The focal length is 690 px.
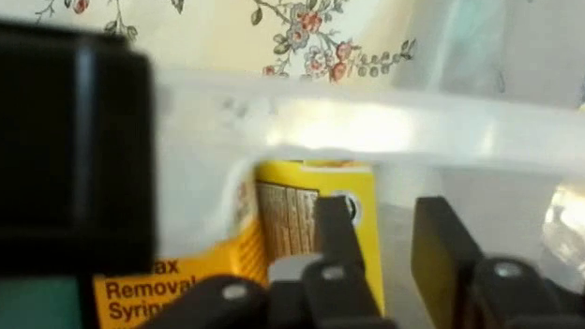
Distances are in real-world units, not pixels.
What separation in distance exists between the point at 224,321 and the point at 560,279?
0.30m

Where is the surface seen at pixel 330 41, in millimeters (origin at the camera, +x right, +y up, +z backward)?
(19, 64, -359)

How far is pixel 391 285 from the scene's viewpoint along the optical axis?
1.285ft

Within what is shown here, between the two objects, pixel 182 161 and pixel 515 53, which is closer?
pixel 182 161

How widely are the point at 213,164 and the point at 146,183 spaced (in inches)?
0.67

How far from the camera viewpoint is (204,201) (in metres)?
0.08

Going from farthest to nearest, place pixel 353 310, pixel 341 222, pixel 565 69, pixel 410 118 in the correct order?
pixel 565 69
pixel 341 222
pixel 353 310
pixel 410 118

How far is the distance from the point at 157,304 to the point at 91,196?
13.7 cm

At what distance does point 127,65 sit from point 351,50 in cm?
30.3

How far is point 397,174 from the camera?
37.6 centimetres

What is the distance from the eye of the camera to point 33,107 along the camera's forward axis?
0.06 m

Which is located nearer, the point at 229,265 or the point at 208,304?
the point at 208,304

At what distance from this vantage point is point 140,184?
67 millimetres

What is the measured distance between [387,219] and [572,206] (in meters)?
0.10

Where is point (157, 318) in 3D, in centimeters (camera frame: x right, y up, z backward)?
(-2.2, -2.5, -11.2)

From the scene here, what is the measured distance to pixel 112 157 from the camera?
66 mm

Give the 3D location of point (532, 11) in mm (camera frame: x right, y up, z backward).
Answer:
(119, 76, -345)

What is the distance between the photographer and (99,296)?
195 mm

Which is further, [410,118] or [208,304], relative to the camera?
[208,304]

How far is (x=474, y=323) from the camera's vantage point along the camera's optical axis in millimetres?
133

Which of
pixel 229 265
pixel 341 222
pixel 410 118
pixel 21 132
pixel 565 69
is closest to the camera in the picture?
pixel 21 132

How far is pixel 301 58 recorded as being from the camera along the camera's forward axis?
356 mm
